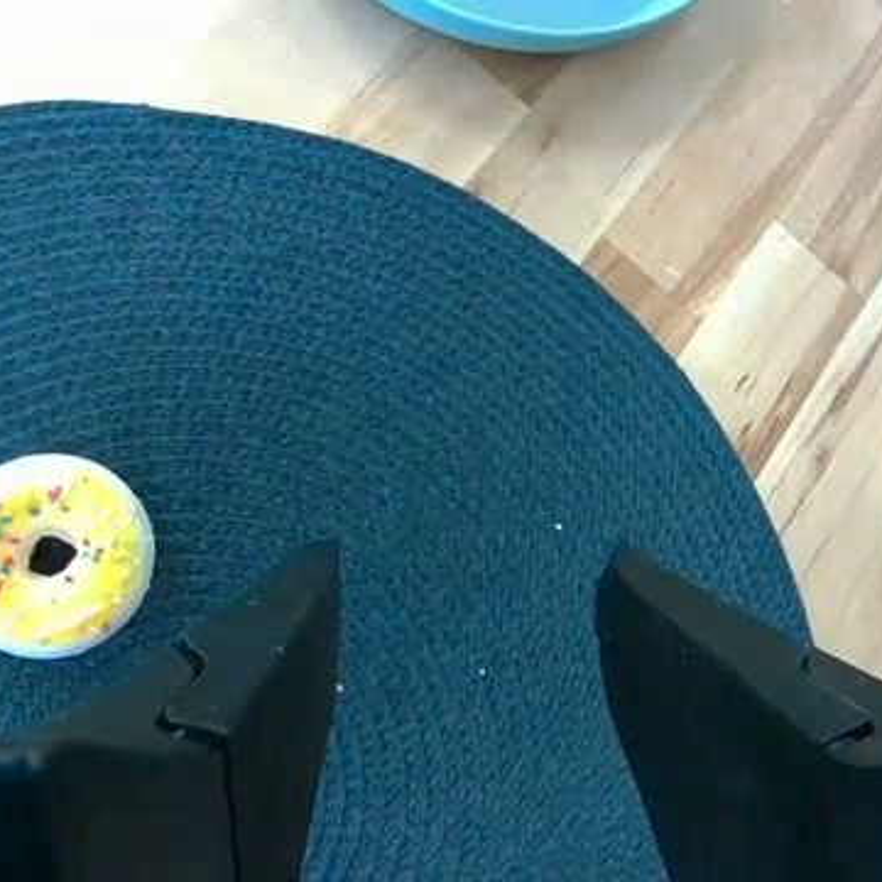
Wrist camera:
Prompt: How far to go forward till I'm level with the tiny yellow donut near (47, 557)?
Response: About 8.4 centimeters.

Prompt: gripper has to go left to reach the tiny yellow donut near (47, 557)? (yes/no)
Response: Yes.

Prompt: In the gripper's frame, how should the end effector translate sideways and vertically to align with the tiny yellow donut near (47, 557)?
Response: 10.3 centimeters to the left; 4.0 centimeters down.

